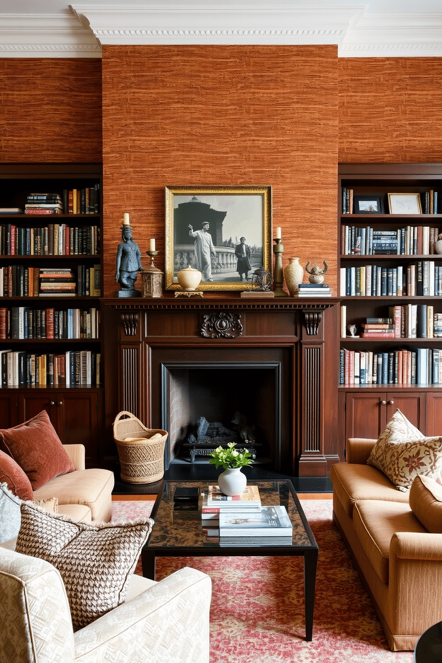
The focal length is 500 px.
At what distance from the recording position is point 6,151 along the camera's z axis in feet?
14.2

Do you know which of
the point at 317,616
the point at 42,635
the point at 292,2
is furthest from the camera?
the point at 292,2

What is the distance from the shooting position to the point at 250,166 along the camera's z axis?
4035 millimetres

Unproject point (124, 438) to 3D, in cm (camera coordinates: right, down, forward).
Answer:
(-75, 83, 386)

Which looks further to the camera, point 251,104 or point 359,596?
point 251,104

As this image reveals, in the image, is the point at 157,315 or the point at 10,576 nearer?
the point at 10,576

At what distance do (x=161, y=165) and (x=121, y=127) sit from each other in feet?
1.44

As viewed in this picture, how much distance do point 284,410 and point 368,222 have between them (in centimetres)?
181

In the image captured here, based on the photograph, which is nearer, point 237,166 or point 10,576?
point 10,576

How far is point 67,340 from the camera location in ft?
13.8

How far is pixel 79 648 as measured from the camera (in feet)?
3.63

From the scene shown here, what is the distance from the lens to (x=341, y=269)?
164 inches

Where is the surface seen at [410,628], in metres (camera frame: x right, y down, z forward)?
(0.71, 1.11, 1.85)

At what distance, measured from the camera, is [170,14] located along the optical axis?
3.86 metres

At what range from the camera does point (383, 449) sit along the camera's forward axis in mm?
2723

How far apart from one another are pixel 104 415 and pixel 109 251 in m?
1.35

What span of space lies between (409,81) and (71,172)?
298 centimetres

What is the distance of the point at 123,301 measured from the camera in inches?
151

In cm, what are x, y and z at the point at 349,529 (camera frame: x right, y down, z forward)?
(67, 102, 257)

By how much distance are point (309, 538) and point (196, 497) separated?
2.29ft

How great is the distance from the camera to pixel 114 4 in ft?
12.4

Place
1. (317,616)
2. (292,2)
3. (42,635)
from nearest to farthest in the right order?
(42,635), (317,616), (292,2)

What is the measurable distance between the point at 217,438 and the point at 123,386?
97 centimetres
